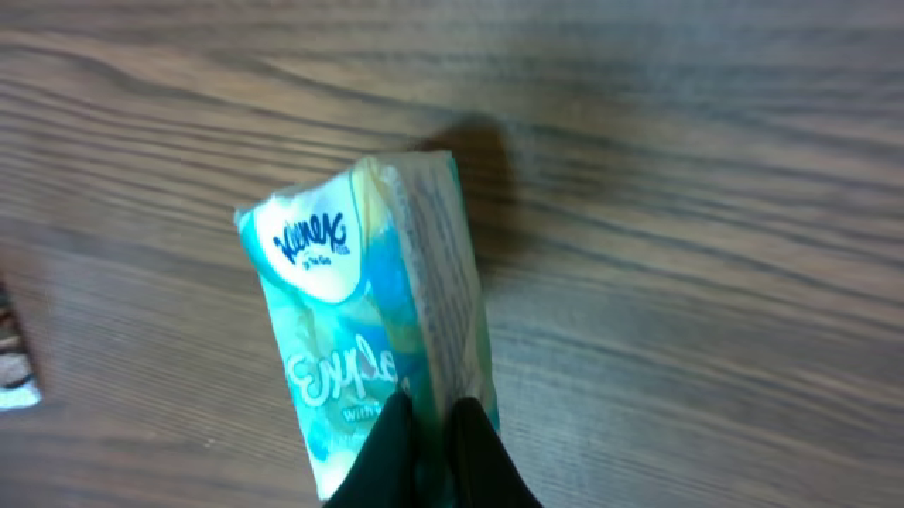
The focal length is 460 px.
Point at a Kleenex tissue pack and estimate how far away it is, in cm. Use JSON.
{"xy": [356, 240], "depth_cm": 8.3}
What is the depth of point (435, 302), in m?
0.087
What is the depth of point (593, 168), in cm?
12.6
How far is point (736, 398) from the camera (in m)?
0.136
